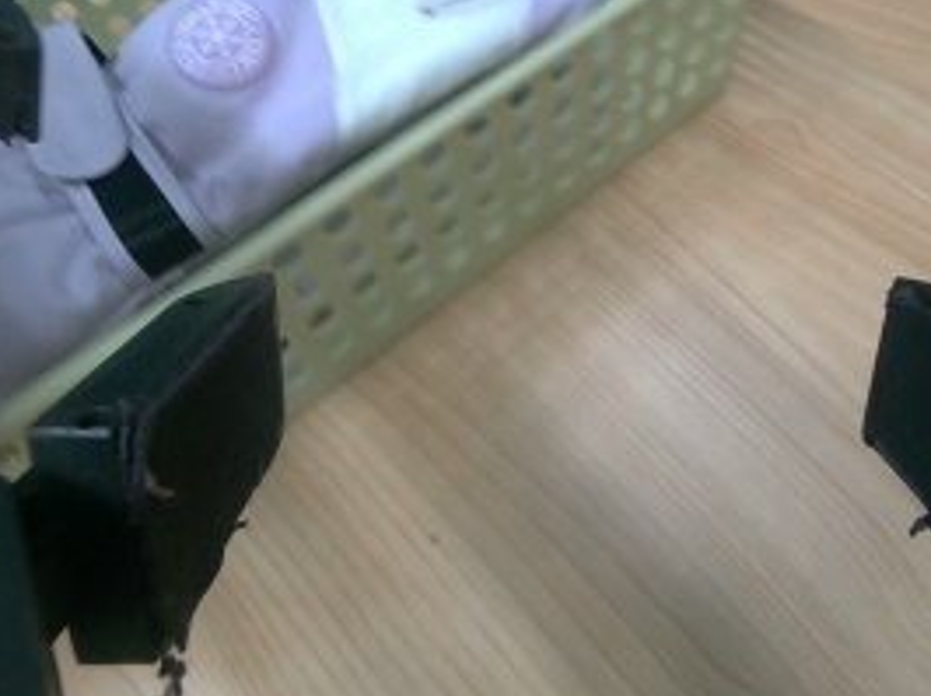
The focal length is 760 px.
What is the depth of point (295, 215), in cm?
17.2
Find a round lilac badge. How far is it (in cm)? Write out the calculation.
Pixel: (225, 33)
Endpoints: (173, 41), (271, 41)
Size in the image = 271 - 173 = 98 px
True size ≈ 2.8 cm
Distance = focal length · true size / size in the image = 760 · 2.8 / 98 = 21.7 cm
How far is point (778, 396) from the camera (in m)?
0.225
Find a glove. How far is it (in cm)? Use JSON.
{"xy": [22, 243], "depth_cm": 19.4}
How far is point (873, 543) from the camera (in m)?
0.201
